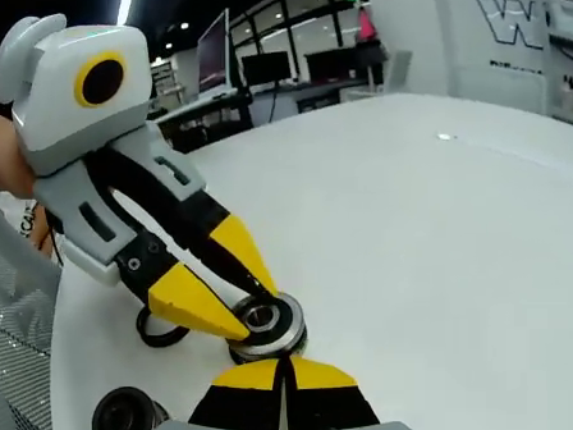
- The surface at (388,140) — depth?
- 0.402 meters
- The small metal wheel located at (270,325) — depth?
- 0.122 meters
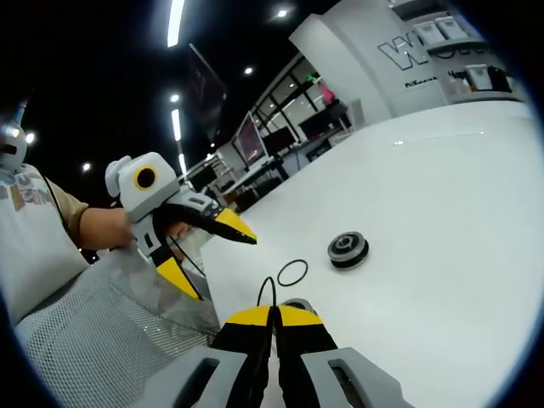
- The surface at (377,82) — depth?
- 1.469 meters
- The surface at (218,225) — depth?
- 0.175 meters
